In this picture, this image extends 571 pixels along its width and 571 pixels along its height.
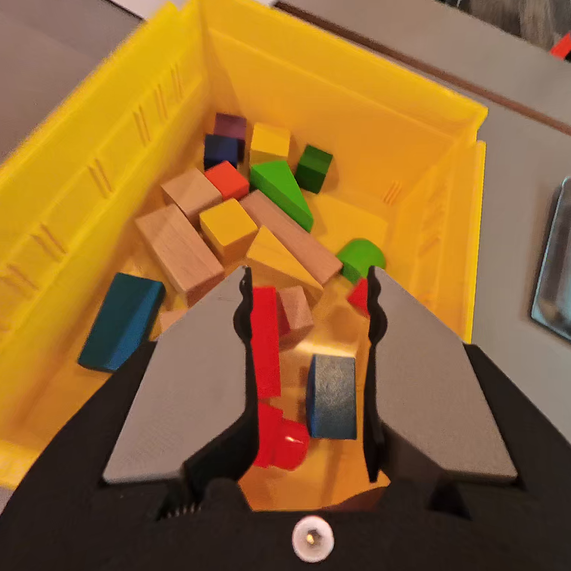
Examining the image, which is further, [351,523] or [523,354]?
[523,354]

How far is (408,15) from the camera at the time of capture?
0.469 meters

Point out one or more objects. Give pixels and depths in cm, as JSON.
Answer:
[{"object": "dark blue block", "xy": [331, 396], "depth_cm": 21.3}, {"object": "yellow box", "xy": [46, 247], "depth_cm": 18.1}, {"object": "small orange-red cube", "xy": [227, 179], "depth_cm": 26.3}, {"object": "green wedge", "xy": [283, 190], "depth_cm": 26.3}, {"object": "grey worktop", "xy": [524, 140], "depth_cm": 40.4}, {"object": "teal block", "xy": [121, 320], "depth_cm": 21.7}]

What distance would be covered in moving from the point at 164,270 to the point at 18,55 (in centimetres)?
24.6

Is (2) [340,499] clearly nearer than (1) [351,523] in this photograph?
No

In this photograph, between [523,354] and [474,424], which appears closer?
[474,424]

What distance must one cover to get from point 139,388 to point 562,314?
35.4 cm

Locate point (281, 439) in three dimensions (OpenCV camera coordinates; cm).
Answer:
(-0.2, 8.7, 19.0)

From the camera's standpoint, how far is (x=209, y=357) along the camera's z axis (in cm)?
8.8

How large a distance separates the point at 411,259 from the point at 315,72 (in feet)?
0.492

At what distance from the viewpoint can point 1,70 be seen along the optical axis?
1.009 ft

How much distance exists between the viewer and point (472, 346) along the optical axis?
0.087m

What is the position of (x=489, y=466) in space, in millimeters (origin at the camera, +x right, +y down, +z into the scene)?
(38, 33, 59)

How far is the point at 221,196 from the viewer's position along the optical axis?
254 mm

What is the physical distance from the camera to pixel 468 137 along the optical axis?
0.237 m

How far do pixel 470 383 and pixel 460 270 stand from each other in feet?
0.392

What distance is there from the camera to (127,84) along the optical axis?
202 mm

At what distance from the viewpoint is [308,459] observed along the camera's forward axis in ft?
0.703
